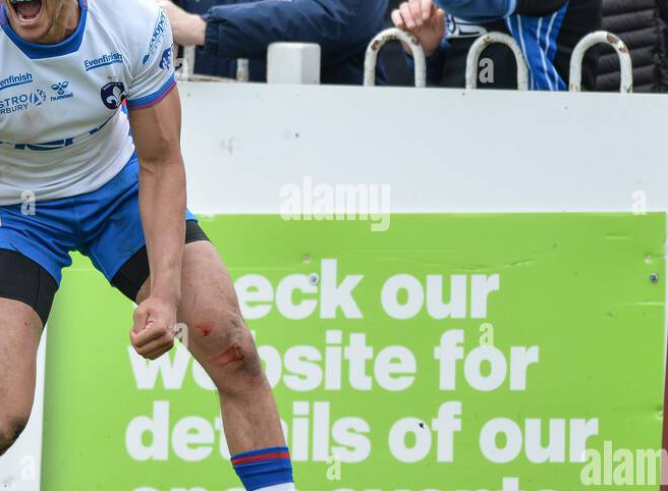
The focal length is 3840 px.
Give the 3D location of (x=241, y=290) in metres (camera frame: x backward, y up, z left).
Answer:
(-12.82, -0.15, 0.31)

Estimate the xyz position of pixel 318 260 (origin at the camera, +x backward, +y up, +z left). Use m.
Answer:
(-12.78, -0.05, 0.05)

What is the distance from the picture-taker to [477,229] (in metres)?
12.8

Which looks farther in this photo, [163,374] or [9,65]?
[163,374]

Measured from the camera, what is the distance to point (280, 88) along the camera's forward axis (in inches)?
512

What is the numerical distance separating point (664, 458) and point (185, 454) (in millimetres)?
1580

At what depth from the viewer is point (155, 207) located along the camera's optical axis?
433 inches

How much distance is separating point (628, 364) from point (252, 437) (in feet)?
5.98

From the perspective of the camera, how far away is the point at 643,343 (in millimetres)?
12616

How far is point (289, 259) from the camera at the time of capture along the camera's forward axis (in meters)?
12.8

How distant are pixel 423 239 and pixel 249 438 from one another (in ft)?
5.62

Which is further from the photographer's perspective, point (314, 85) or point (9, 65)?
point (314, 85)

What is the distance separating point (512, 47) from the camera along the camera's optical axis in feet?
42.5

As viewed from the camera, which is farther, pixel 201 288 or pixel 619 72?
pixel 619 72

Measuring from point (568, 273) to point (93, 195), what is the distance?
195 centimetres

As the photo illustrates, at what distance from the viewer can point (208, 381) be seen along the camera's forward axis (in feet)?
41.9

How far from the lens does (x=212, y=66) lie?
46.2 ft

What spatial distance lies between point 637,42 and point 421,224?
1.55 m

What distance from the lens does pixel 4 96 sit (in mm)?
10806

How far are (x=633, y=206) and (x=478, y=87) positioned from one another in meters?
0.84

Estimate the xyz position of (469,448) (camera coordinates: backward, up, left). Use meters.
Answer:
(-12.65, -0.67, -0.45)
